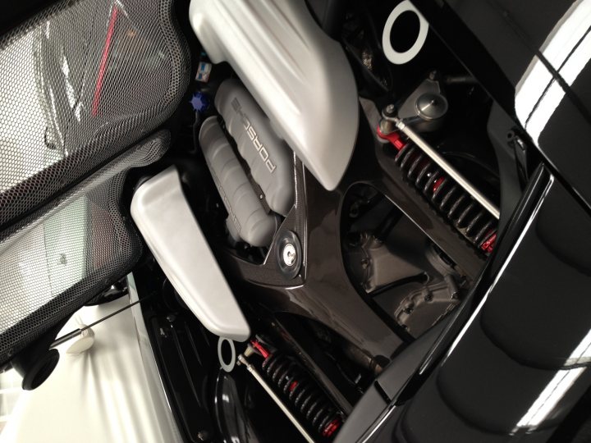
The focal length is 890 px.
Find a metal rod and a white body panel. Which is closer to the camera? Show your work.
Metal rod: pixel (446, 166), depth ≈ 217.8 cm
White body panel: pixel (185, 255), depth ≈ 288.2 cm
Depths: 217.8 < 288.2
Closer: metal rod
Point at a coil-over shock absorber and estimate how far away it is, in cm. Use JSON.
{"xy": [445, 194], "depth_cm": 223.0}
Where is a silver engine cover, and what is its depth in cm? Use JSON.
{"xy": [258, 145], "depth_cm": 262.1}
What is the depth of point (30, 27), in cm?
216.5
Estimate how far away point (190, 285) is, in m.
2.860
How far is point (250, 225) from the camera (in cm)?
268.8
